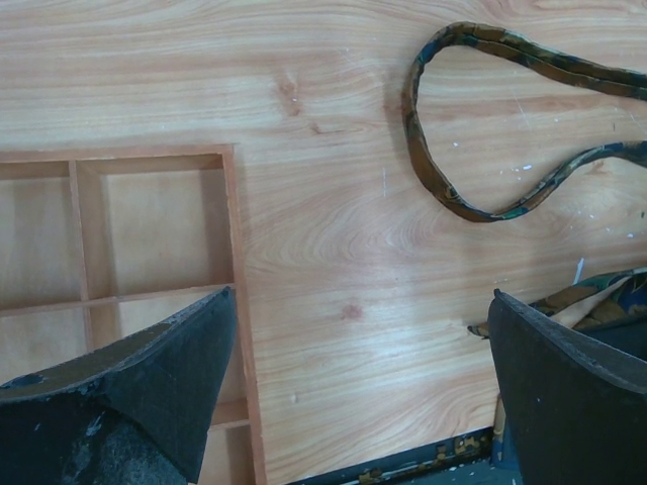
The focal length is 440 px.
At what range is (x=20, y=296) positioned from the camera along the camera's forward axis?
11.62 inches

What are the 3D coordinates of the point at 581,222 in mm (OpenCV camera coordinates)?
(234, -18, 373)

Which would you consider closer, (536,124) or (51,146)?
(51,146)

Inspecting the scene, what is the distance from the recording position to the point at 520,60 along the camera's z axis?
14.37 inches

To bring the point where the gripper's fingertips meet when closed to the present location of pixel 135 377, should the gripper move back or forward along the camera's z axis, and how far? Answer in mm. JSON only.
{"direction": "back", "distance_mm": 62}

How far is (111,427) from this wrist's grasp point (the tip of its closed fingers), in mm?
87

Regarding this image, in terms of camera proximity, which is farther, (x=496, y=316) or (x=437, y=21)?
(x=437, y=21)

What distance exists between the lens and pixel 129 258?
30.8 centimetres

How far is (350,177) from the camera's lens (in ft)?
1.109

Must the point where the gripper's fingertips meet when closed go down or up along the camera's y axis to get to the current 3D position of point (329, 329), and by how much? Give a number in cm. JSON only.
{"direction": "down", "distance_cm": 4.7}

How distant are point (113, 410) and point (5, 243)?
0.273 meters

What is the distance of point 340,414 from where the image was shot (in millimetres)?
329

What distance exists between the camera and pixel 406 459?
0.339 metres

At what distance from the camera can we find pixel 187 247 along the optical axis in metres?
0.314

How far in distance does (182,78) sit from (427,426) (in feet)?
1.054

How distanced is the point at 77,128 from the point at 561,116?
1.265 ft

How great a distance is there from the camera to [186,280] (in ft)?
1.028

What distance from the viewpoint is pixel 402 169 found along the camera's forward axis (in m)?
0.346

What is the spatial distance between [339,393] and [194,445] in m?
0.227

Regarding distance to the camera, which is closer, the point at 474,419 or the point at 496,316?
the point at 496,316

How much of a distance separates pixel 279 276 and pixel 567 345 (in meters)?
0.249

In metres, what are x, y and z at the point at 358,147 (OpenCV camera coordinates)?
(0.028, -0.074, 0.340)

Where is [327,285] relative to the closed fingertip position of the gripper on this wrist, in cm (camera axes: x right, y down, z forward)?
(-1.0, 1.4, 18.3)

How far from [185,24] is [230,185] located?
0.125 meters

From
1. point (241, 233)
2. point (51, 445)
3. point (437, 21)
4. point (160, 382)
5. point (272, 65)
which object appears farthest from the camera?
point (437, 21)

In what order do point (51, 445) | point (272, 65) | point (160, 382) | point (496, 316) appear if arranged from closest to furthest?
point (51, 445), point (160, 382), point (496, 316), point (272, 65)

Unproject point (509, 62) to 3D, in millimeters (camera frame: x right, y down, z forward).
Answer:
(162, -158, 367)
